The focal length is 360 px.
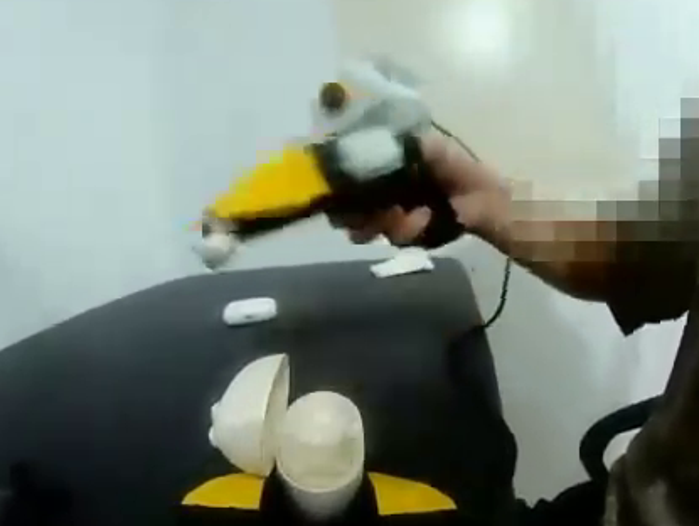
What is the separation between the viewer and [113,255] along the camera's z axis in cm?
68.0

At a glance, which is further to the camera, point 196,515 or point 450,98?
point 450,98

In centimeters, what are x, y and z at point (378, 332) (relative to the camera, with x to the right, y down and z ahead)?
(2.5, 6.1, 30.9)

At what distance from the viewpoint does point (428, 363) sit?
0.781 ft

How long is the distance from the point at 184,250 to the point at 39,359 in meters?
0.592

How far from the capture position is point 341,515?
87mm

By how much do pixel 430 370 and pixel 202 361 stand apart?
186mm

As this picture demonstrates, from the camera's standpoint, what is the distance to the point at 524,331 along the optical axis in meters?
0.699

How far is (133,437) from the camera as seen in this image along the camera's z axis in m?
0.163

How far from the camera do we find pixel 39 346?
1.199 feet

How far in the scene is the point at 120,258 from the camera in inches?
27.43

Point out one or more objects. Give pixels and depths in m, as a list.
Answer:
- dark desk (74, 418): 0.179 m
- small white earphone (216, 248): 0.139 m
- open white charging case (290, 429): 0.103 m

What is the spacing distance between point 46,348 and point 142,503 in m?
0.412

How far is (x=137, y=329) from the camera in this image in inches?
15.75

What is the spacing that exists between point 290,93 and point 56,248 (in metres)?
0.606

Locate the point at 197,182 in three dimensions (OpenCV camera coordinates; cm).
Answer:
(-38.1, -21.4, 84.1)

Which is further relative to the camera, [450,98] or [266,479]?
[450,98]

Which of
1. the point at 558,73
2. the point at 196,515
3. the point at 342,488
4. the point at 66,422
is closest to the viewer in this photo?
the point at 196,515
